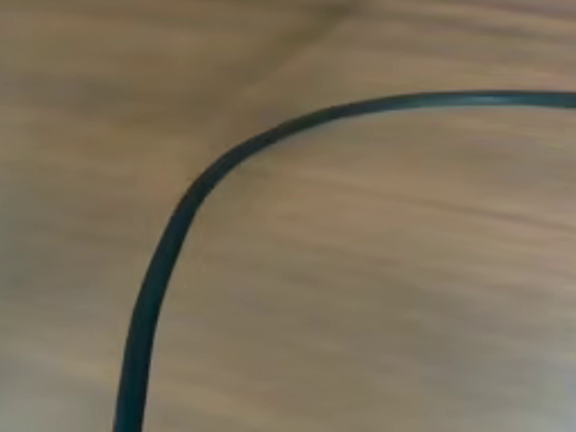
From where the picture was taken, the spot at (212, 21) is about 0.317 m away.
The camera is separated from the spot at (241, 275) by 0.315 m.
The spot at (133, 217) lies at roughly 0.321 m from the camera.
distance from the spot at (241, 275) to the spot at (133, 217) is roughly 0.055 m
